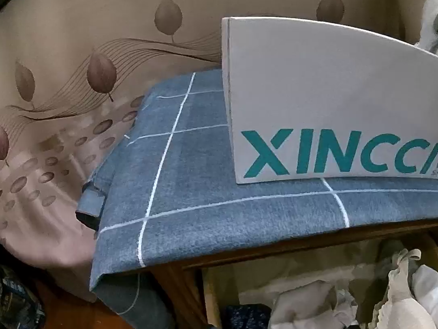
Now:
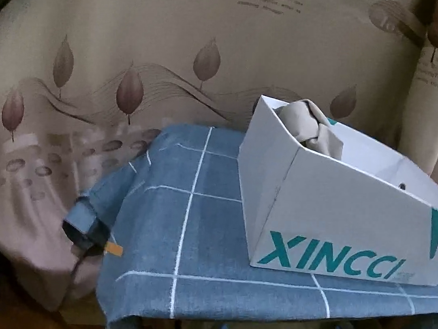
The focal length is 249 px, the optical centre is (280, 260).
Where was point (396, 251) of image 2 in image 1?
[425, 133]
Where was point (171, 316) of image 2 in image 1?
[141, 264]
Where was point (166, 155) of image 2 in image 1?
[147, 110]
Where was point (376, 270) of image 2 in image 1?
[406, 161]
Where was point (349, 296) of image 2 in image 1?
[376, 197]
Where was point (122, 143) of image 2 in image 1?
[113, 121]
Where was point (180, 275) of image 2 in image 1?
[151, 216]
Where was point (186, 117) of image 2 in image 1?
[168, 73]
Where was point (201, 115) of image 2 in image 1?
[185, 65]
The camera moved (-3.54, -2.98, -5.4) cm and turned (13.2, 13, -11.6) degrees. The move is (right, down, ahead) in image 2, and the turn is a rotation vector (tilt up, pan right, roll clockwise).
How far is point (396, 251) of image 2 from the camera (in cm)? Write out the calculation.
In image 1: (425, 133)
Lens distortion: too large to triangulate
Estimated depth: about 24.4 cm
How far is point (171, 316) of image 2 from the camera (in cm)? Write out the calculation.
In image 1: (141, 264)
Lens distortion: too large to triangulate
Estimated depth: about 16.4 cm
